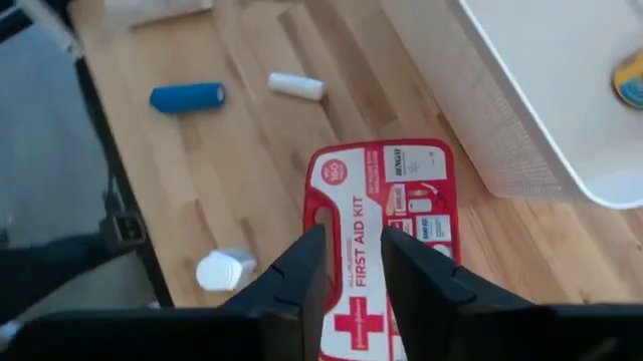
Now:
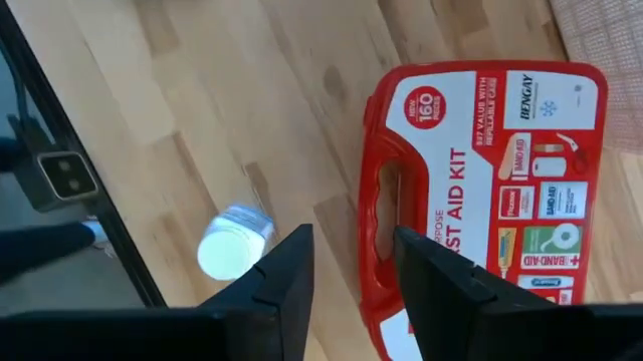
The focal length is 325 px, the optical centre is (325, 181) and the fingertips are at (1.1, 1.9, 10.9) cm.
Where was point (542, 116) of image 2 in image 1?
[410, 173]
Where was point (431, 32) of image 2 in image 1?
[360, 126]
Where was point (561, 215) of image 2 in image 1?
[433, 238]
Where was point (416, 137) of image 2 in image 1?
[330, 191]
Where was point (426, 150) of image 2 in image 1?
[337, 199]
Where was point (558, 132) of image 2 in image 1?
[422, 182]
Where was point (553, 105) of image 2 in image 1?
[416, 165]
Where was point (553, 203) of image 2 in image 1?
[426, 230]
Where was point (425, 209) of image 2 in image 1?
[339, 237]
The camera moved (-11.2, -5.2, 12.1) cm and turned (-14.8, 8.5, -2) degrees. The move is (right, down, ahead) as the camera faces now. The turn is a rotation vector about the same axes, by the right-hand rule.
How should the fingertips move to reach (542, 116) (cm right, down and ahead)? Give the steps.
Match in image 1: (410, 173)
Lens distortion: small
With the camera's turn undone = (410, 173) rotated by (14.8, -8.5, 2) degrees = (364, 90)
Shift in x = 364 − 542 = -178 px
Pixels from centre = 364 − 325 = 39 px
Depth = (focal length × move right − pixels from centre × move ahead) / shift = (325 × (-11.2) − 39 × 12.1) / (-178) = (-3640 − 471.9) / (-178) = -4111.9 / (-178) = 23.1 cm
Right of the camera = (x − centre x) × depth / focal length = (542 − 325) × 23.1 / 325 = 15.4 cm
Down from the camera = (y − centre y) × depth / focal length = (116 − 181) × 23.1 / 325 = -4.6 cm
Offset = (right, down, depth) − fingertips = (15.4, -4.6, 23.1) − (1.1, 1.9, 10.9) = (14.3, -6.5, 12.2) cm
Between the fingers? no
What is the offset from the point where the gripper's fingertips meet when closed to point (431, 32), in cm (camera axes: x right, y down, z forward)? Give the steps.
Match in image 1: (360, 126)
Lens distortion: small
With the camera's turn undone = (360, 126) rotated by (14.8, -8.5, 2) degrees = (316, 35)
Shift in x = 316 − 431 = -115 px
Pixels from centre = 316 − 325 = -9 px
Depth = (focal length × move right − pixels from centre × move ahead) / shift = (325 × (-11.2) − (-9) × 12.1) / (-115) = (-3640 − (-108.9)) / (-115) = -3531.1 / (-115) = 30.7 cm
Right of the camera ≈ 10.1 cm
Down from the camera ≈ -14.2 cm
Offset = (right, down, depth) − fingertips = (10.1, -14.2, 30.7) − (1.1, 1.9, 10.9) = (9.0, -16.1, 19.8) cm
Between the fingers? no
